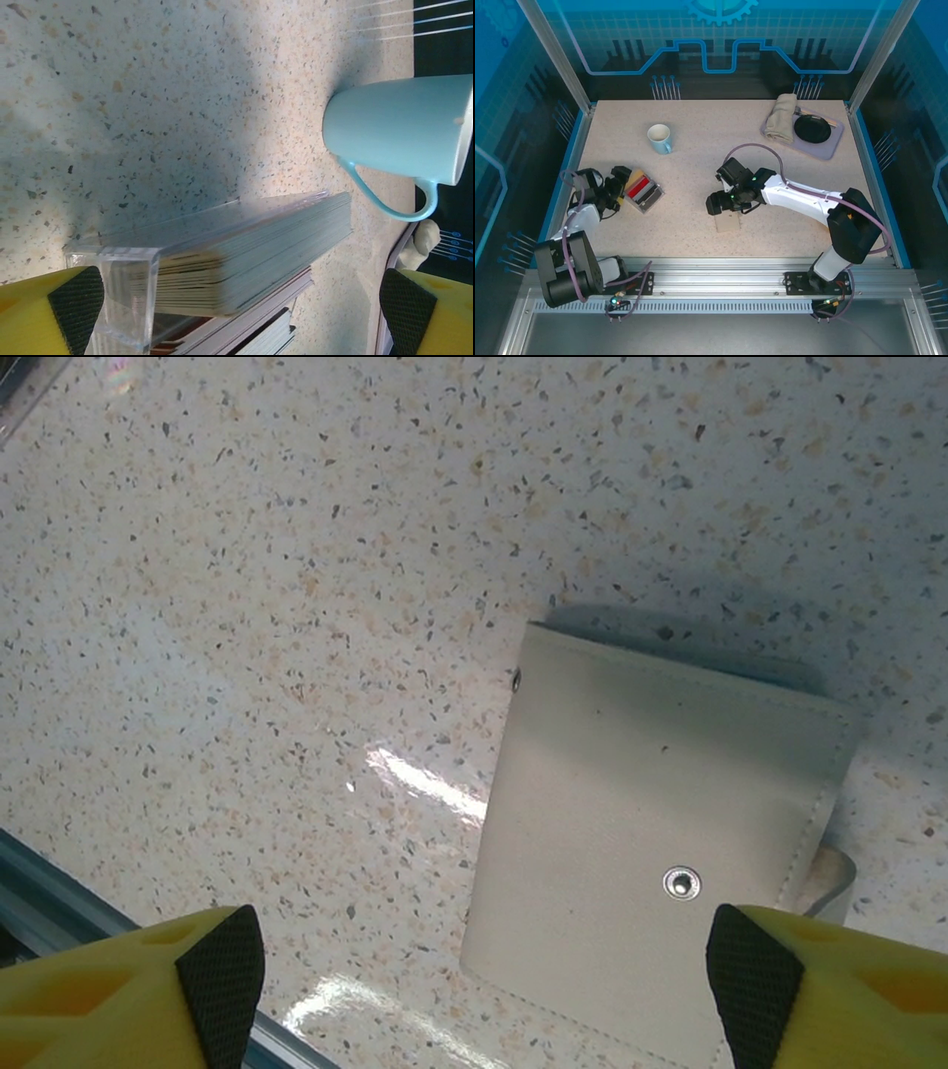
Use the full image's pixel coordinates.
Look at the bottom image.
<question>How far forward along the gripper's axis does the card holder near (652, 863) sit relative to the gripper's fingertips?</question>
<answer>4.5 cm.</answer>
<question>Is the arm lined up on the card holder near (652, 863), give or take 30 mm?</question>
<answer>no</answer>
